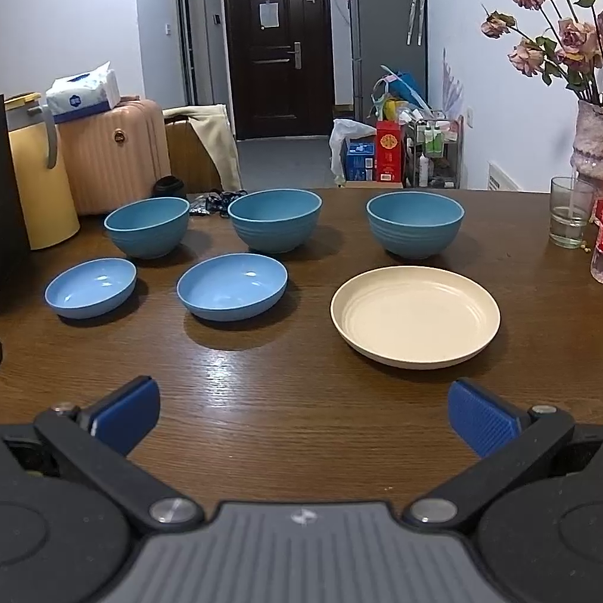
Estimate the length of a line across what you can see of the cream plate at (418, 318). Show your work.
Physical size ≈ 19.7 cm
Opposite edges: (332, 317), (499, 317)
Size in the image = 499 − 332 = 167 px
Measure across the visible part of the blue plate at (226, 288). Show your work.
Physical size ≈ 14.7 cm
Opposite edges: (178, 295), (287, 279)
Size in the image = √((287 − 178)² + (295 − 279)²) = 110 px
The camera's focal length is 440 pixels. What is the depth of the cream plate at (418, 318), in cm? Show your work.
Distance = focal length × physical size / size in the image = 440 × 19.7 / 167 = 51.9 cm
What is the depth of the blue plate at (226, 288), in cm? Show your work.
Distance = focal length × physical size / size in the image = 440 × 14.7 / 110 = 58.8 cm
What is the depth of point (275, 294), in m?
0.543
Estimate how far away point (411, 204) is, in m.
0.725
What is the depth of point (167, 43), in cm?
317.2
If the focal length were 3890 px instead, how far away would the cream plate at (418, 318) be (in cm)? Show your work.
Distance = focal length × physical size / size in the image = 3890 × 19.7 / 167 = 458.9 cm
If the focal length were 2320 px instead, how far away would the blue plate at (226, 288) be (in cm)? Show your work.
Distance = focal length × physical size / size in the image = 2320 × 14.7 / 110 = 310.0 cm
